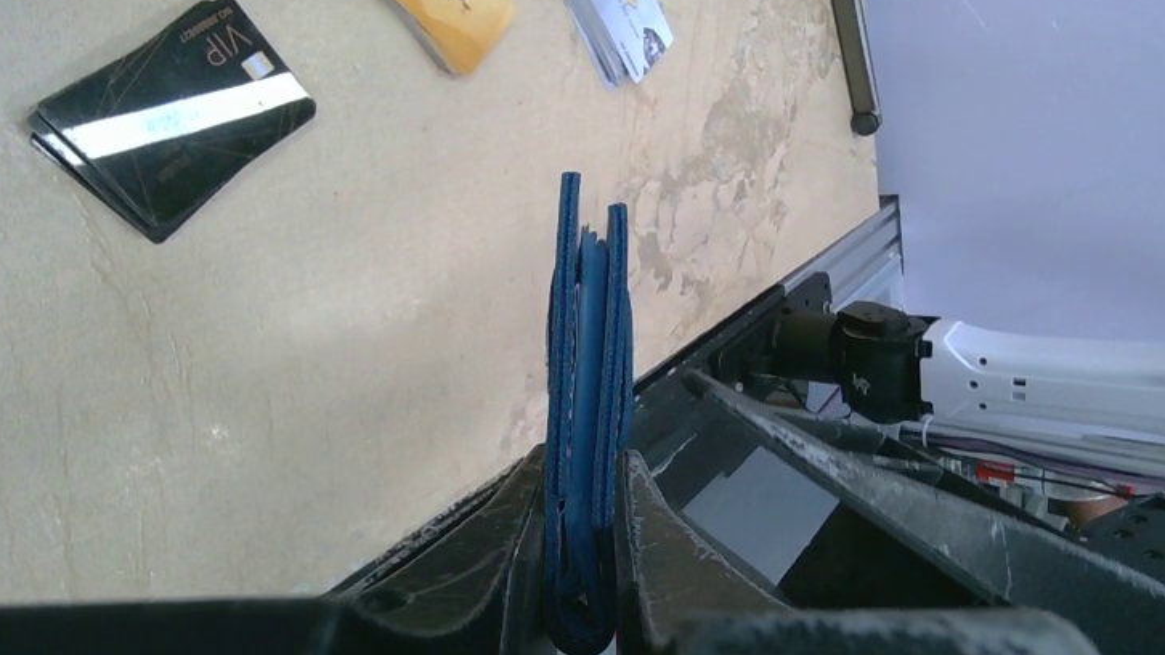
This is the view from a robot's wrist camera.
What's the physical length of the black card located at (x=167, y=119)? Answer in a sentence. The maximum extent of the black card located at (x=167, y=119) is roughly 3.6 inches.
Based on this photo, what's the distance between the gold credit card located at (x=456, y=2) and the black card located at (x=167, y=119)? Answer in a sentence. As the crow flies, the gold credit card located at (x=456, y=2) to the black card located at (x=167, y=119) is 6.1 inches.
Range to the black card located at (x=167, y=119)? Answer in a sentence. The black card located at (x=167, y=119) sits 10.6 inches from the camera.
